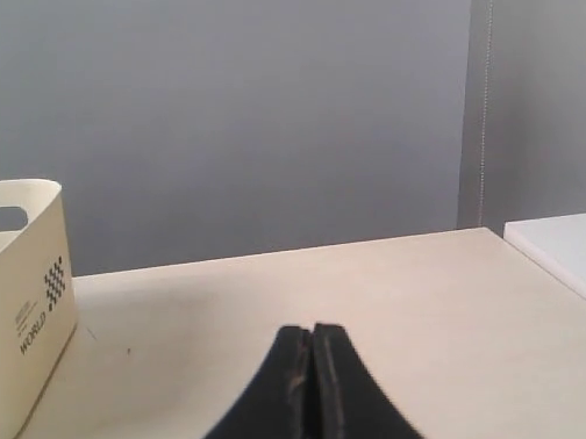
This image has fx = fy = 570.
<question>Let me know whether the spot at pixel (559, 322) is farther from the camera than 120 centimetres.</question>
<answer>no</answer>
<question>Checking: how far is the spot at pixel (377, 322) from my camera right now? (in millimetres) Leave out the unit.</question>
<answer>550</answer>
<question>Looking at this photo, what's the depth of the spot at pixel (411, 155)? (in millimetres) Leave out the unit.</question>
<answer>1040</answer>
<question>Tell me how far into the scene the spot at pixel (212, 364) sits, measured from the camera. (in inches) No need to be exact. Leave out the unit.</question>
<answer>20</answer>
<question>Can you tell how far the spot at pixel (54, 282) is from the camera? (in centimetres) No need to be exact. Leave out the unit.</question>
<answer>51</answer>
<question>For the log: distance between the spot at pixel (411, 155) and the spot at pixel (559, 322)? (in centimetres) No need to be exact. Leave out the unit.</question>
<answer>55</answer>
